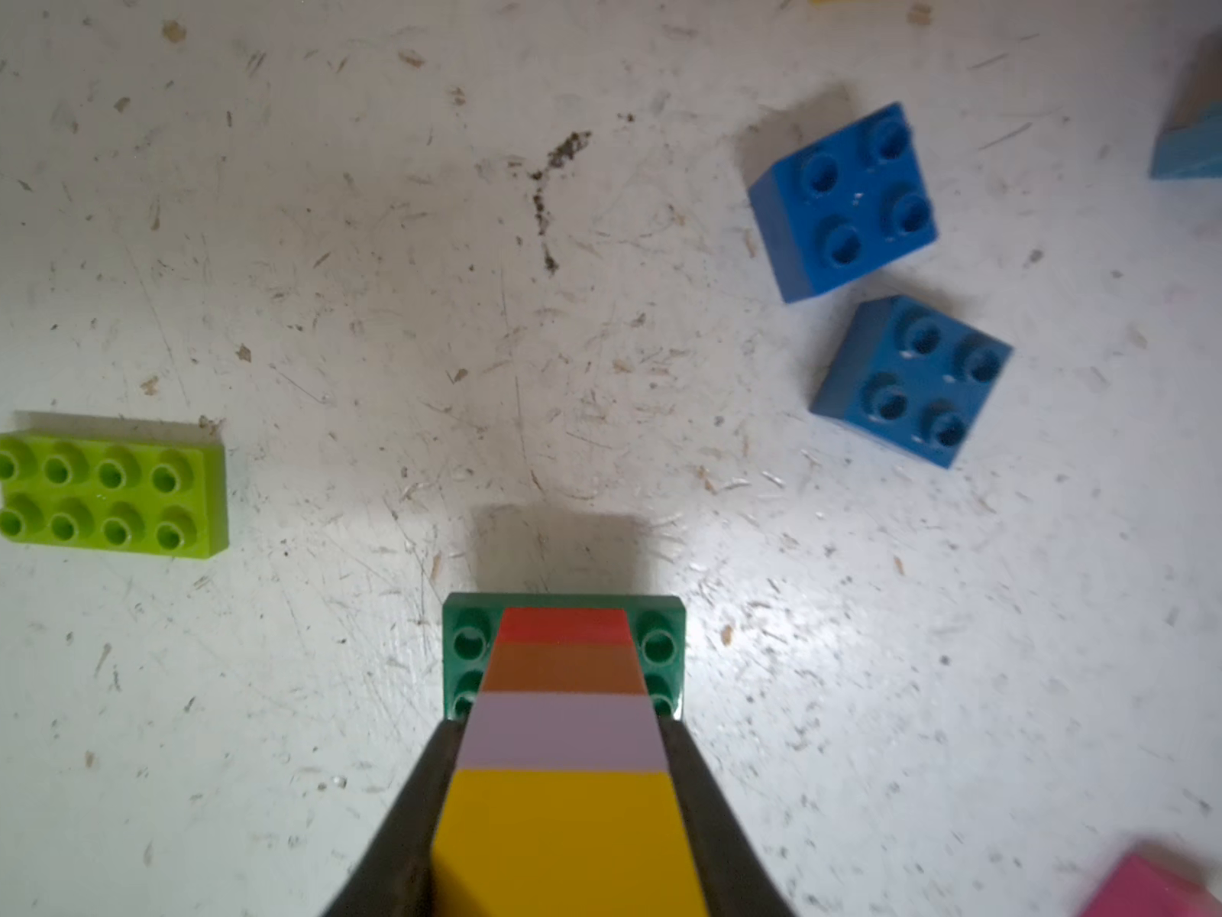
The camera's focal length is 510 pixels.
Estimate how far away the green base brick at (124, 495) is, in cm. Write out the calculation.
True span ≈ 6.6 cm
Opposite edges: (1, 488), (224, 502)
Span in the image = √((224 - 1)² + (502 - 488)²) = 223 px
Distance = focal length · true span / span in the image = 510 · 6.6 / 223 = 15.1 cm
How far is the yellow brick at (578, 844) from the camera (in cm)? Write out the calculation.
True span ≈ 3.2 cm
Opposite edges: (433, 844), (688, 844)
Span in the image = 688 - 433 = 255 px
Distance = focal length · true span / span in the image = 510 · 3.2 / 255 = 6.4 cm
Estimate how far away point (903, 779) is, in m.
0.17
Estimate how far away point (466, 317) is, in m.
0.15
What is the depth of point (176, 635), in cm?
16.9
